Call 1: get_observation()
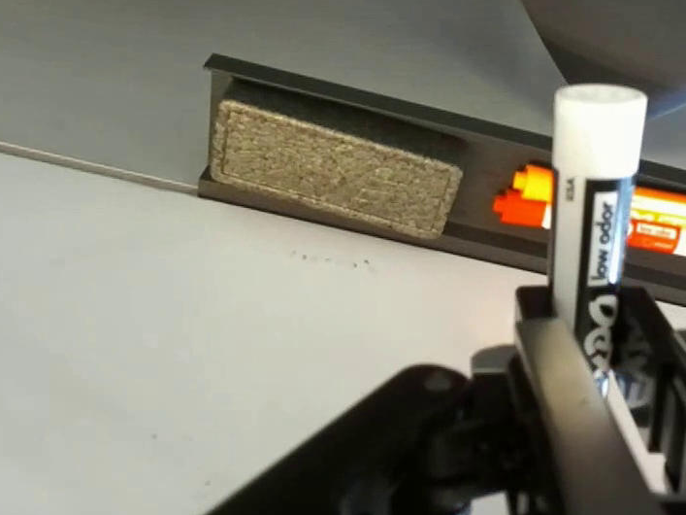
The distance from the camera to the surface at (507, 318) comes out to 37 cm.
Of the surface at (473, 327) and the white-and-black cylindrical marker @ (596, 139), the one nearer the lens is the white-and-black cylindrical marker @ (596, 139).
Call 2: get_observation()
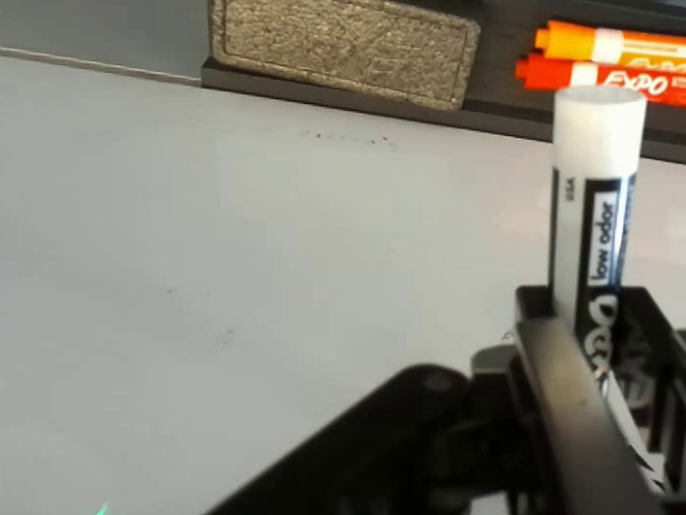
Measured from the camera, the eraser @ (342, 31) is 35 cm away.
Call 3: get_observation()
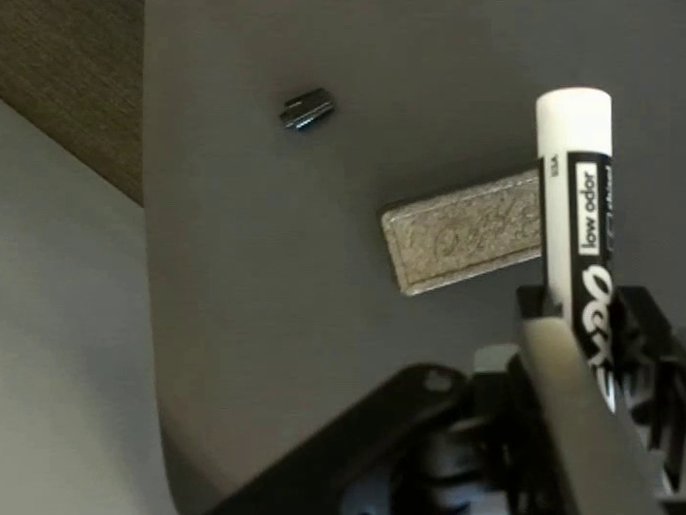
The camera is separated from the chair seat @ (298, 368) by 44 cm.
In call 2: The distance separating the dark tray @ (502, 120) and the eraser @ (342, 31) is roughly 10 cm.
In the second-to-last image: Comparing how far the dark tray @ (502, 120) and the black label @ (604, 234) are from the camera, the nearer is the black label.
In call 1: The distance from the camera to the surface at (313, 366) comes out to 32 cm.
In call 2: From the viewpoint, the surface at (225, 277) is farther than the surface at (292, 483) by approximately 17 cm.
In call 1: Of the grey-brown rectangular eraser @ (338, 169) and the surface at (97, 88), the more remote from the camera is the surface at (97, 88).
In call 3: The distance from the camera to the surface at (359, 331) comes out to 44 cm.
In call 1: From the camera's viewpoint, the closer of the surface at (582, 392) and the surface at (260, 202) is the surface at (582, 392).
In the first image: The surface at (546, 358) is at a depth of 12 cm.
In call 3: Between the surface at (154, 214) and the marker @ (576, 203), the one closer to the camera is the marker @ (576, 203).
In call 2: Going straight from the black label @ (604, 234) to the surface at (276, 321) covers 14 cm.
